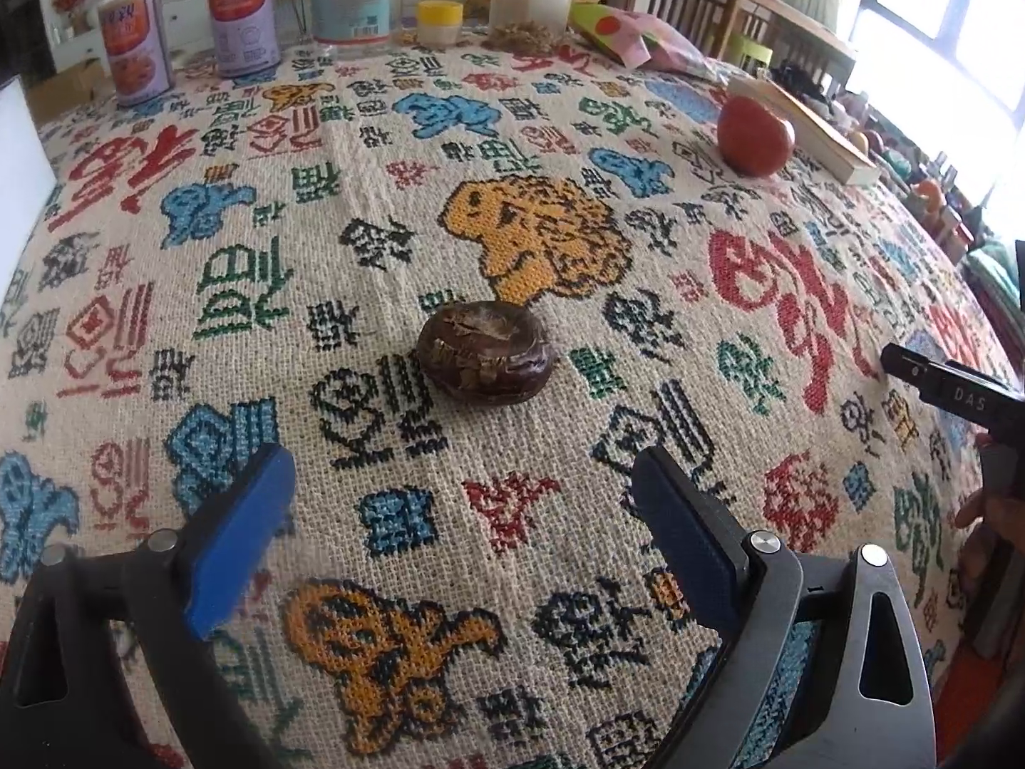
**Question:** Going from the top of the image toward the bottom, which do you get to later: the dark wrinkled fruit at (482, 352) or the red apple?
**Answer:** the dark wrinkled fruit

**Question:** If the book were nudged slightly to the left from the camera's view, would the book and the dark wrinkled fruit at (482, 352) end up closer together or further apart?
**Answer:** closer together

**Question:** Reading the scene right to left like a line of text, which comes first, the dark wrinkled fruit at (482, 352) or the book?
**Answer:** the book

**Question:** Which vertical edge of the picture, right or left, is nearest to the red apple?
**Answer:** right

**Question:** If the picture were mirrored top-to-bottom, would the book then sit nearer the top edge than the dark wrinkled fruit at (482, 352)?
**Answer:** no

